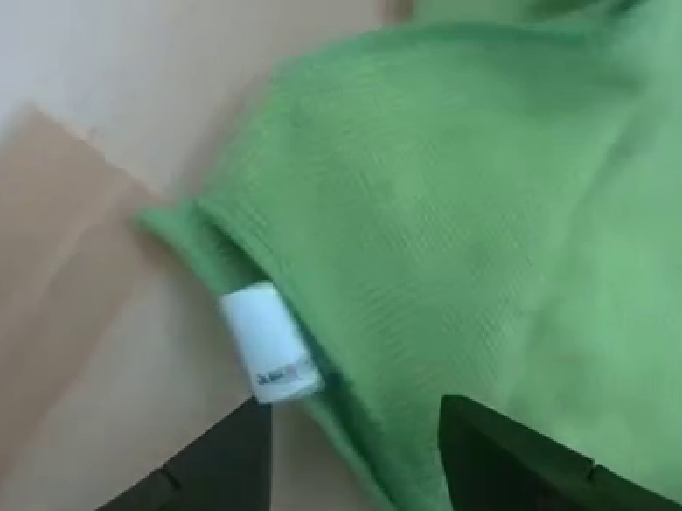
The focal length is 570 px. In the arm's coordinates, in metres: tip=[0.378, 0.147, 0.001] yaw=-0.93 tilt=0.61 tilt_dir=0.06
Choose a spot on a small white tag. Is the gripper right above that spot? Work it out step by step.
Small white tag: pixel (270, 357)
Going straight down, the gripper lands at: (335, 412)
Gap right in the picture ≈ -0.016 m
Gap up in the picture ≈ 0.011 m
Picture right, in the arm's axes = (cos(yaw), sin(yaw)) = (cos(-0.93), sin(-0.93)) = (0.598, -0.802)
Picture up, in the arm's axes = (-sin(yaw), cos(yaw)) = (0.802, 0.598)
Move = gap right × picture right + gap up × picture up = -0.016 × (0.598, -0.802) + 0.011 × (0.802, 0.598) = (-0.001, 0.019) m
Goal = tip + move = (0.378, 0.147) + (-0.001, 0.019) = (0.377, 0.166) m
Length of the move = √((-0.001)² + 0.019²) = 0.019 m
Lined up (within 0.02 m)? 0.019 < 0.02, so yes
